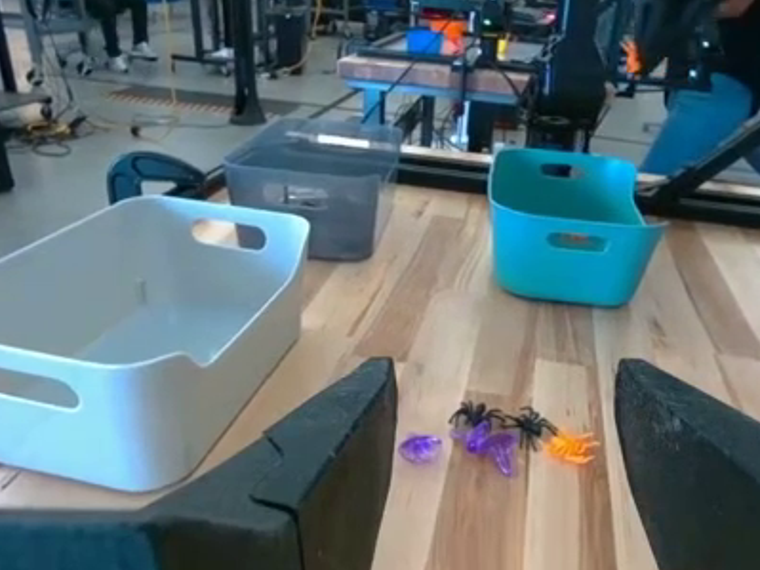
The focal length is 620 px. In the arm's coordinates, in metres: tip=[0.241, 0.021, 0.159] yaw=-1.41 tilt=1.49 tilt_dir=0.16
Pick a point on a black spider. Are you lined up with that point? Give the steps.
Black spider: at (530, 422)
Where the gripper would land, going straight down: below the image
Error right in the image: about 0.044 m
Error up in the image: about 0.214 m
Image right, in the arm's axes = (cos(yaw), sin(yaw)) = (cos(-1.41), sin(-1.41)) = (0.160, -0.987)
Image up, in the arm's axes = (-sin(yaw), cos(yaw)) = (0.987, 0.160)
Move = error right * image right + error up * image up = 0.044 * (0.160, -0.987) + 0.214 * (0.987, 0.160) = (0.218, -0.009) m
Target = tip + move = (0.241, 0.021) + (0.218, -0.009) = (0.459, 0.012) m
Distance to move = sqrt(0.218^2 + (-0.009)^2) = 0.218 m
Lined up (within 0.02 m)? 0.218 >= 0.02, so no
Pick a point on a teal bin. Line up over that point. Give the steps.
Teal bin: at (576, 239)
Where the gripper would land, going straight down: below the image
Error right in the image: about 0.094 m
Error up in the image: about 0.391 m
Image right, in the arm's axes = (cos(yaw), sin(yaw)) = (cos(-1.41), sin(-1.41)) = (0.160, -0.987)
Image up, in the arm's axes = (-sin(yaw), cos(yaw)) = (0.987, 0.160)
Move = error right * image right + error up * image up = 0.094 * (0.160, -0.987) + 0.391 * (0.987, 0.160) = (0.401, -0.030) m
Target = tip + move = (0.241, 0.021) + (0.401, -0.030) = (0.642, -0.009) m
Distance to move = sqrt(0.401^2 + (-0.030)^2) = 0.402 m
Lined up before the move (within 0.02 m)? 0.402 >= 0.02, so no
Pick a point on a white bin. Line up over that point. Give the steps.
White bin: at (101, 346)
Where the gripper would land, going straight down: below the image
Error right in the image: about -0.237 m
Error up in the image: about 0.259 m
Image right, in the arm's axes = (cos(yaw), sin(yaw)) = (cos(-1.41), sin(-1.41)) = (0.160, -0.987)
Image up, in the arm's axes = (-sin(yaw), cos(yaw)) = (0.987, 0.160)
Move = error right * image right + error up * image up = -0.237 * (0.160, -0.987) + 0.259 * (0.987, 0.160) = (0.218, 0.275) m
Target = tip + move = (0.241, 0.021) + (0.218, 0.275) = (0.459, 0.296) m
Distance to move = sqrt(0.218^2 + 0.275^2) = 0.351 m
Lined up before the move (within 0.02 m)? 0.351 >= 0.02, so no
